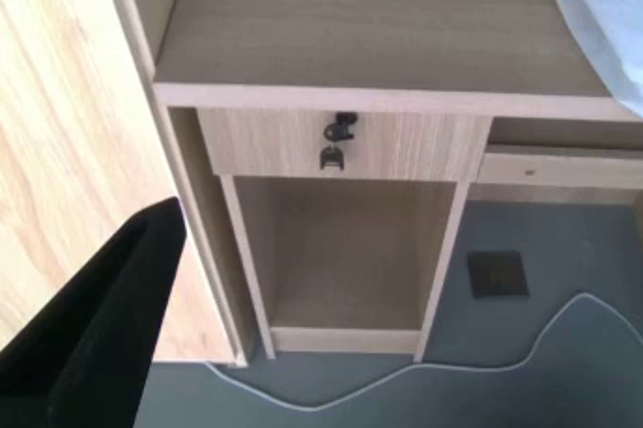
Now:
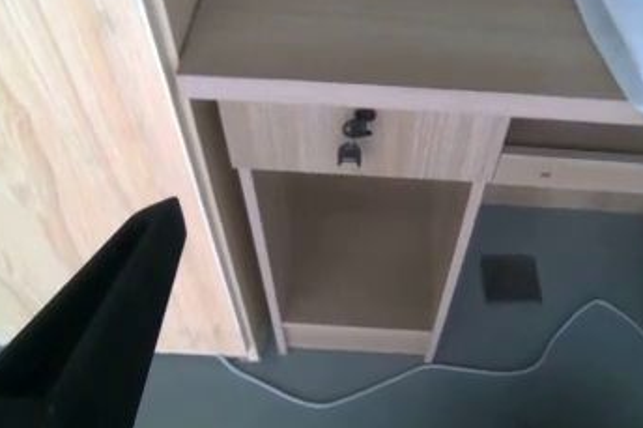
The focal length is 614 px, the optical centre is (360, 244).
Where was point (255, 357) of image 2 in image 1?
[243, 363]
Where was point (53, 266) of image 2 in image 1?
[34, 279]
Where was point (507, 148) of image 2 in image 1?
[490, 147]
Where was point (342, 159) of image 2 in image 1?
[325, 163]
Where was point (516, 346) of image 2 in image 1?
[505, 343]
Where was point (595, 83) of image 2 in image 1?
[577, 79]
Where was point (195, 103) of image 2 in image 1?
[173, 111]
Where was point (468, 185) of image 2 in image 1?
[452, 185]
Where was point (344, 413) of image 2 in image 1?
[336, 417]
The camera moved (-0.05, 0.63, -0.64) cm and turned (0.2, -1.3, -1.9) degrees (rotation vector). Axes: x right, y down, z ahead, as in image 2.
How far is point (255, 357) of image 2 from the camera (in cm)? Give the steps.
Match in image 1: (243, 363)
Lens distortion: small
Corrected for the turn = (243, 363) rotated by (-0.2, 1.3, 1.9) degrees = (253, 361)
Parallax in y = 361 − 357 = 4 px, too small to triangulate
Estimated depth ≈ 112.5 cm
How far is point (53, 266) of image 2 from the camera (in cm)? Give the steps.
Match in image 1: (34, 279)
Lens distortion: small
Corrected for the turn = (34, 279) rotated by (-0.2, 1.3, 1.9) degrees = (51, 270)
Parallax in y = 270 − 266 = 4 px, too small to triangulate
Estimated depth ≈ 85.2 cm
